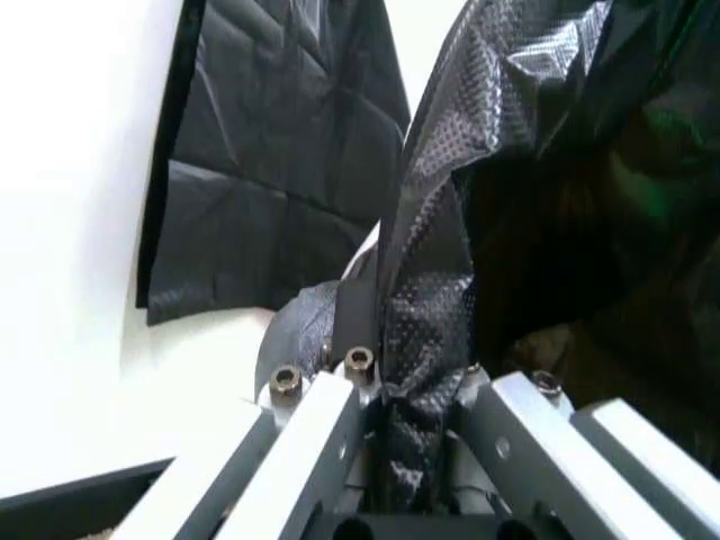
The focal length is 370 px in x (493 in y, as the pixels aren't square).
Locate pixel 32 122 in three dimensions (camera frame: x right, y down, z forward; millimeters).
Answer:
(-242, -85, 268)

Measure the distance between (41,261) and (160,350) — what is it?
130 mm

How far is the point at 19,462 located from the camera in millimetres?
328

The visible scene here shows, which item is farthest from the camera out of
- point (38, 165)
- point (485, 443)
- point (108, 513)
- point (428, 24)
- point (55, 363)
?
point (428, 24)

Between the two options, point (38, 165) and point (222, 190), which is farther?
point (222, 190)

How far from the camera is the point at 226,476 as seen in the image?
0.229ft

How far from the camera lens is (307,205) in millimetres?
451

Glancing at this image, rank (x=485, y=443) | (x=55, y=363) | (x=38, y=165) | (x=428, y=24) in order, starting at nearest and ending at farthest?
(x=485, y=443)
(x=38, y=165)
(x=55, y=363)
(x=428, y=24)

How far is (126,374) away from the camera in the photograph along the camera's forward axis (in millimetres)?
375

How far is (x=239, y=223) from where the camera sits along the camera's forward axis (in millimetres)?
390

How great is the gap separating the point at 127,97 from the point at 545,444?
0.36m

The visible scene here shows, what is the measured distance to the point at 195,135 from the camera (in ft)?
1.04

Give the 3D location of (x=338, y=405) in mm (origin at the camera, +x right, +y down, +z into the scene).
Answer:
(-4, 21, 78)

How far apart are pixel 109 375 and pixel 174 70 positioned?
233 millimetres

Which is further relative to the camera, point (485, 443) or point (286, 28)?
point (286, 28)

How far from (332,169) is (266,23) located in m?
0.15

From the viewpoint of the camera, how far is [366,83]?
460 mm

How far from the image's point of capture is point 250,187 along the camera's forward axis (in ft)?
1.27

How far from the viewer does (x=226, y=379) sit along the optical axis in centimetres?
47.2

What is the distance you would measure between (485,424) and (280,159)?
0.36m

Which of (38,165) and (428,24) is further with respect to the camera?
(428,24)

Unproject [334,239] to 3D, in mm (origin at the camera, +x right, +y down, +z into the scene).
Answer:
(-30, -35, 487)

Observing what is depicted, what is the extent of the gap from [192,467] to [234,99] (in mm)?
322
